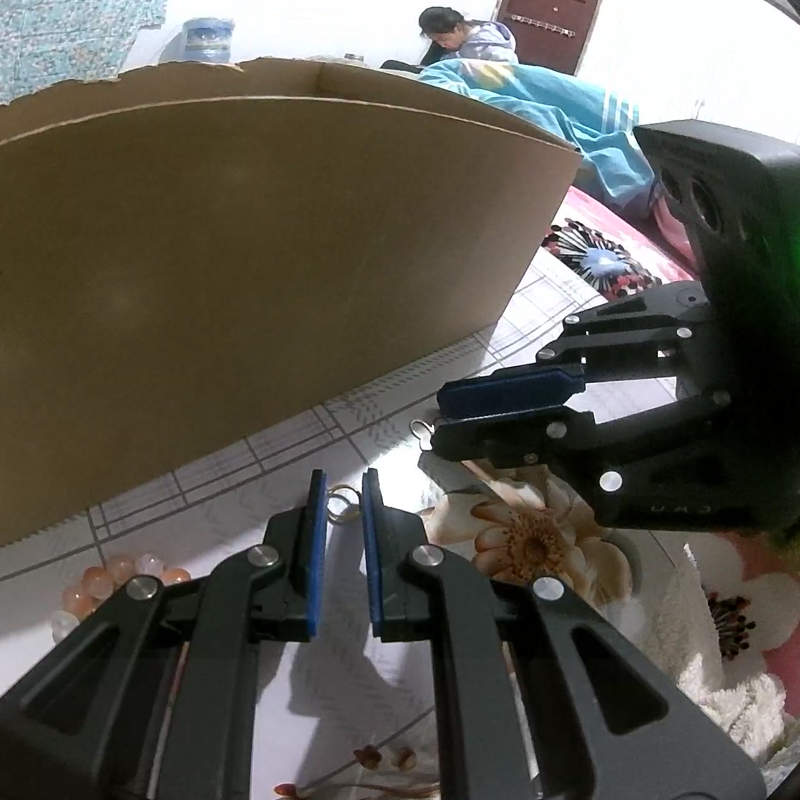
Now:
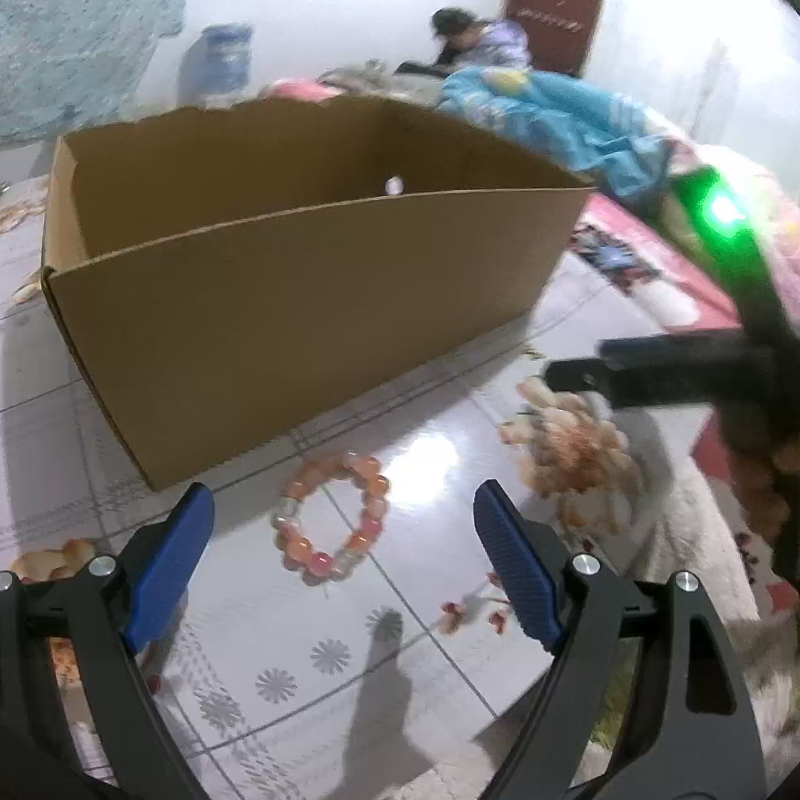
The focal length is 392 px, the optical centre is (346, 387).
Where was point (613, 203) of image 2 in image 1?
[604, 204]
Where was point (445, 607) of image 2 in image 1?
[281, 789]
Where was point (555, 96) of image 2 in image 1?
[540, 88]
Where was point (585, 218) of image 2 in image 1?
[569, 212]
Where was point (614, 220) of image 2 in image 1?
[605, 219]
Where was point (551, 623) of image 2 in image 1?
on the gripper
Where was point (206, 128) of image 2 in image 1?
[84, 104]
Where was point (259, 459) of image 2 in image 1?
[47, 546]
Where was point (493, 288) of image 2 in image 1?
[415, 296]
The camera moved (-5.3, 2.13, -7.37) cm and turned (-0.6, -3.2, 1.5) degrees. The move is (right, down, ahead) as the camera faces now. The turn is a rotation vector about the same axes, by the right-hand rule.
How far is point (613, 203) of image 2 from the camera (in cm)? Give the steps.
Same point in image 1: (604, 204)
Lens distortion: too large to triangulate
Depth by eye ≈ 51.8 cm
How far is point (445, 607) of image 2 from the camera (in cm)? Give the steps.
Same point in image 1: (281, 789)
Lens distortion: too large to triangulate
Depth by eye ≈ 13.9 cm
